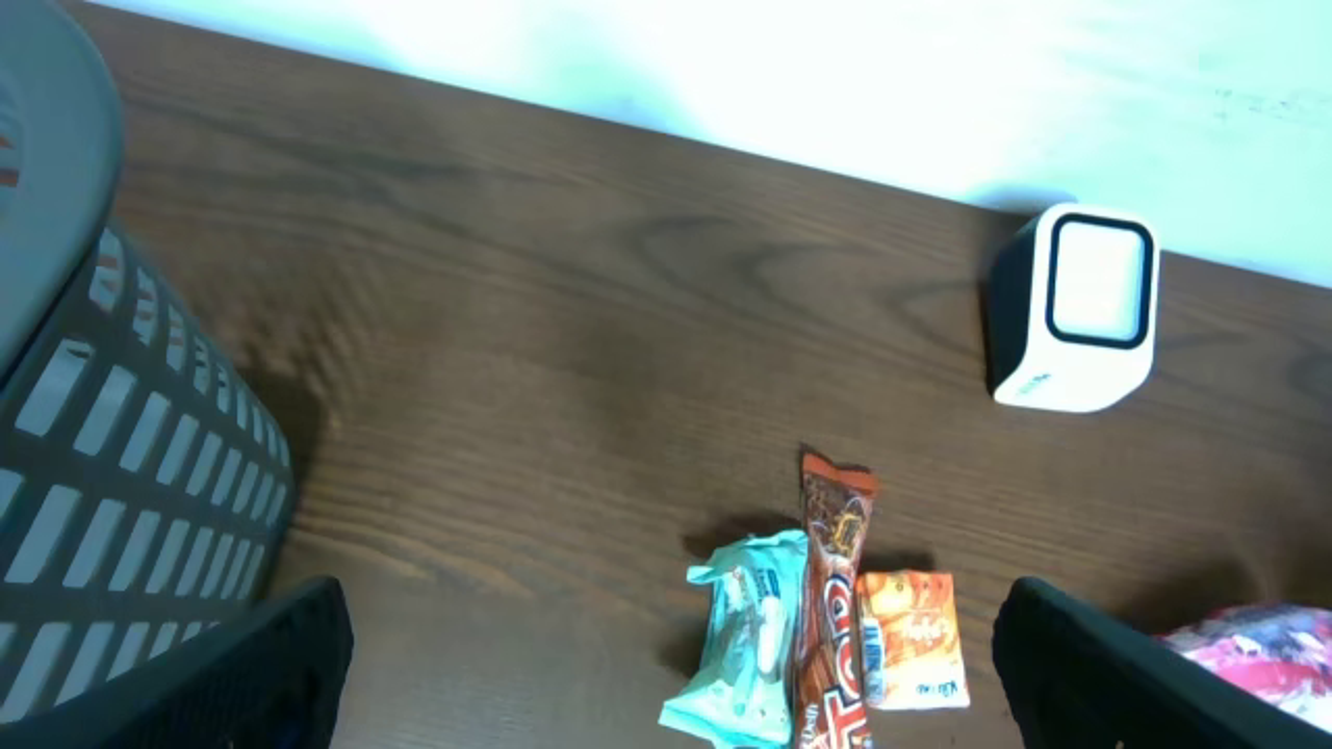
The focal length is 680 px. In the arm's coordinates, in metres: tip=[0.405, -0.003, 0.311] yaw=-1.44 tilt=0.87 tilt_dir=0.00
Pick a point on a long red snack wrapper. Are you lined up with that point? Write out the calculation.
Long red snack wrapper: pixel (839, 487)
Spot straight below the gripper: (581, 649)
Gap right in the picture ~ 0.159 m
Gap up in the picture ~ 0.099 m
Picture right, in the arm's axes = (cos(yaw), sin(yaw)) = (cos(-1.44), sin(-1.44)) = (0.130, -0.991)
Picture up, in the arm's axes = (-sin(yaw), cos(yaw)) = (0.991, 0.130)
Move = gap right * picture right + gap up * picture up = 0.159 * (0.130, -0.991) + 0.099 * (0.991, 0.130) = (0.119, -0.145) m
Target = tip + move = (0.405, -0.003) + (0.119, -0.145) = (0.524, -0.148) m
Distance to move = sqrt(0.119**2 + (-0.145)**2) = 0.188 m
Lined up (within 0.02 m)? 0.188 >= 0.02, so no
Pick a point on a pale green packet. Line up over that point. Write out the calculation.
Pale green packet: pixel (733, 704)
Spot straight below the gripper: (581, 649)
Gap right in the picture ~ 0.078 m
Gap up in the picture ~ -0.025 m
Picture right, in the arm's axes = (cos(yaw), sin(yaw)) = (cos(-1.44), sin(-1.44)) = (0.130, -0.991)
Picture up, in the arm's axes = (-sin(yaw), cos(yaw)) = (0.991, 0.130)
Move = gap right * picture right + gap up * picture up = 0.078 * (0.130, -0.991) + (-0.025) * (0.991, 0.130) = (-0.015, -0.081) m
Target = tip + move = (0.405, -0.003) + (-0.015, -0.081) = (0.390, -0.084) m
Distance to move = sqrt((-0.015)**2 + (-0.081)**2) = 0.082 m
Lined up to begin with (within 0.02 m)? 0.082 >= 0.02, so no
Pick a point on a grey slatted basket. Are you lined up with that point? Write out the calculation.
Grey slatted basket: pixel (146, 456)
Spot straight below the gripper: (581, 649)
Gap right in the picture ~ -0.157 m
Gap up in the picture ~ 0.056 m
Picture right, in the arm's axes = (cos(yaw), sin(yaw)) = (cos(-1.44), sin(-1.44)) = (0.130, -0.991)
Picture up, in the arm's axes = (-sin(yaw), cos(yaw)) = (0.991, 0.130)
Move = gap right * picture right + gap up * picture up = -0.157 * (0.130, -0.991) + 0.056 * (0.991, 0.130) = (0.035, 0.163) m
Target = tip + move = (0.405, -0.003) + (0.035, 0.163) = (0.440, 0.160) m
Distance to move = sqrt(0.035**2 + 0.163**2) = 0.167 m
Lined up (within 0.02 m)? 0.167 >= 0.02, so no
